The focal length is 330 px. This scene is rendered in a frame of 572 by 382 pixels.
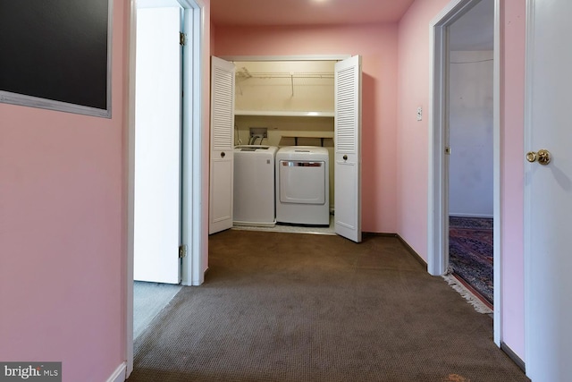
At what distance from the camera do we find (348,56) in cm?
383

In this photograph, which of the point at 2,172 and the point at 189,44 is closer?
the point at 2,172

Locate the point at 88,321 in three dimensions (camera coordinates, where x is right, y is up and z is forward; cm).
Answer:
(-67, -44, 112)

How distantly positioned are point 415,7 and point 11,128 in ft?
11.1

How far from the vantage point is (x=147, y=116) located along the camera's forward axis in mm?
2291

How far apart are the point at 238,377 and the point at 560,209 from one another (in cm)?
139

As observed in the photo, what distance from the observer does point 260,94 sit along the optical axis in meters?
5.33

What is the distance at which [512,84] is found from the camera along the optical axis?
151 cm

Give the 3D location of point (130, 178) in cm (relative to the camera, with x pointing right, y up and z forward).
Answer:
(-63, 5, 134)

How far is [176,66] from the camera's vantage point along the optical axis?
2.23 m

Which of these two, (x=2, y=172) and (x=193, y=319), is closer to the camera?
(x=2, y=172)

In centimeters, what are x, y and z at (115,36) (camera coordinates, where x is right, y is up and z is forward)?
(-62, 56, 121)

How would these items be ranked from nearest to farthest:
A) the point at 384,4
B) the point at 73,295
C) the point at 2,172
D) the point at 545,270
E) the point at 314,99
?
the point at 2,172
the point at 73,295
the point at 545,270
the point at 384,4
the point at 314,99

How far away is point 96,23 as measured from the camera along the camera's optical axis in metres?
1.09

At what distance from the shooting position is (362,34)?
150 inches

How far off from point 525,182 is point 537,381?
0.80 m

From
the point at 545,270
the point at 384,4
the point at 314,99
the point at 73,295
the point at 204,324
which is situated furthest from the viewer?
the point at 314,99

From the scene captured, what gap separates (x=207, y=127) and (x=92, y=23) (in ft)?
4.58

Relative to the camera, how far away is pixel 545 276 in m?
1.28

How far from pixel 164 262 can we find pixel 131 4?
5.32ft

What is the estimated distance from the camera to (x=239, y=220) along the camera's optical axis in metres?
4.40

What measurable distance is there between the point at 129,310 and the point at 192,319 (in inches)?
22.0

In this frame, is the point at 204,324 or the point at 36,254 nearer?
the point at 36,254
